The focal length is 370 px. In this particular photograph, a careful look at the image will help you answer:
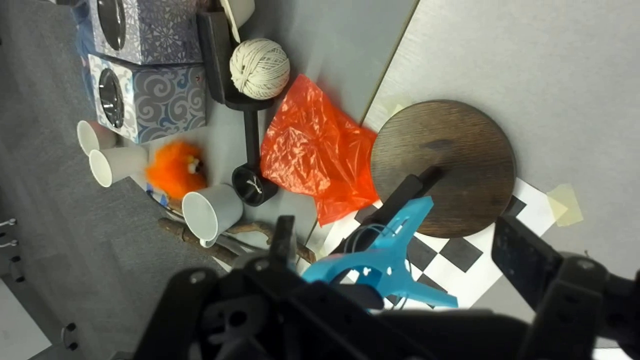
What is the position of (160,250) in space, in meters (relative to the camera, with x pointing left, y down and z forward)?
(1.123, 0.487, 2.558)

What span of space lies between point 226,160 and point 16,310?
17.975 feet

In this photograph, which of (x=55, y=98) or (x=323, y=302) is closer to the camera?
(x=323, y=302)

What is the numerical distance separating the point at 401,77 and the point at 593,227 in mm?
263

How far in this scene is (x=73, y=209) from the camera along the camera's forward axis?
3.197 metres

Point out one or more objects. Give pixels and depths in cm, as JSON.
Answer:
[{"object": "white cup", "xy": [212, 212], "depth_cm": 63.4}, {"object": "crumpled orange-red bag", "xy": [320, 150], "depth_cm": 51.5}, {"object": "peg", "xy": [397, 262], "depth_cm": 23.5}]

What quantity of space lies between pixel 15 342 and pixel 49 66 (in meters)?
3.523

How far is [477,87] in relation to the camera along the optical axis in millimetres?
405

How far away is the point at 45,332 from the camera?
4472 mm

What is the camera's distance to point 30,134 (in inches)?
127.31

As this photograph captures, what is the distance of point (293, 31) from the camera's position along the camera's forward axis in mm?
509

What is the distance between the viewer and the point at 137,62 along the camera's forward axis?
1.660 feet

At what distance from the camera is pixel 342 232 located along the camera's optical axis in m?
0.570

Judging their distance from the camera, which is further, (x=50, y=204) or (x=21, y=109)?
(x=50, y=204)

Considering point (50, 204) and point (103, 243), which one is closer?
point (103, 243)

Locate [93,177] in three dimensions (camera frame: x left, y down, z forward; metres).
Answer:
(1.739, -0.020, 2.806)

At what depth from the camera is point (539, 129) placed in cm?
38.3

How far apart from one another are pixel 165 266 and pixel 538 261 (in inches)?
109.65
